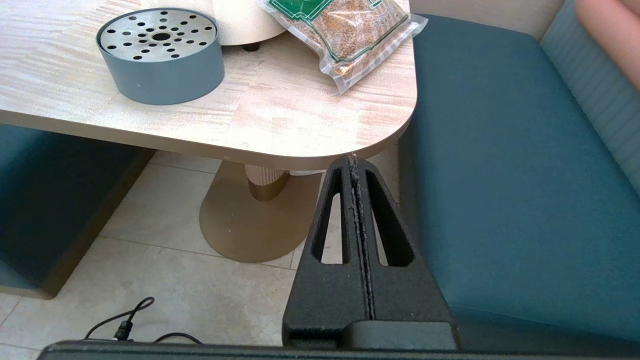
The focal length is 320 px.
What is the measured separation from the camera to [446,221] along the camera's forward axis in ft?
2.051

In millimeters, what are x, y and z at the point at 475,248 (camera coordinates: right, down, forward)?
(286, 123, 591)

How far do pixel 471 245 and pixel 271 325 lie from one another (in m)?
0.563

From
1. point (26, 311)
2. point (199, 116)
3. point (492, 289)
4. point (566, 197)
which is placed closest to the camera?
point (199, 116)

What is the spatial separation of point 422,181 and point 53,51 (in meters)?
0.667

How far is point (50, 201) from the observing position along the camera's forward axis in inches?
30.26

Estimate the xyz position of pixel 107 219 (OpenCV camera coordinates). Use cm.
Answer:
(-67.8, 12.0, 100.9)

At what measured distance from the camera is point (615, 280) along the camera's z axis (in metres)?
0.572

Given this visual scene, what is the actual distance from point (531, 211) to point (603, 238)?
142 millimetres

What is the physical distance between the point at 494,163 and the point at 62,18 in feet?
2.722

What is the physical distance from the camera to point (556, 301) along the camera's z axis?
1.775ft

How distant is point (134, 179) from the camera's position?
3.643ft

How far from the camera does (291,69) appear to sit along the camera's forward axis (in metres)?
0.414

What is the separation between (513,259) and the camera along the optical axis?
582 millimetres

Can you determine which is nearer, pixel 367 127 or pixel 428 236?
pixel 367 127

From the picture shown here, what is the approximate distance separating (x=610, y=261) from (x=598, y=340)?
154 mm

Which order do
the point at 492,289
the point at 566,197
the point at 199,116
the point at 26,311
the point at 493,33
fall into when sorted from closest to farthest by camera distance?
the point at 199,116 → the point at 492,289 → the point at 566,197 → the point at 26,311 → the point at 493,33

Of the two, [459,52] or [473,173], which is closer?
[473,173]

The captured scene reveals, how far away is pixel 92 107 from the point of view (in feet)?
1.091

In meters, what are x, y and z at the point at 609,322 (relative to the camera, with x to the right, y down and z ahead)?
(0.480, 0.233, 0.527)

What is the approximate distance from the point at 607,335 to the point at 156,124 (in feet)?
2.433

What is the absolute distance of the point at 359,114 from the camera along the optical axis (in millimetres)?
371

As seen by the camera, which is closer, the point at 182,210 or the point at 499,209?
the point at 499,209
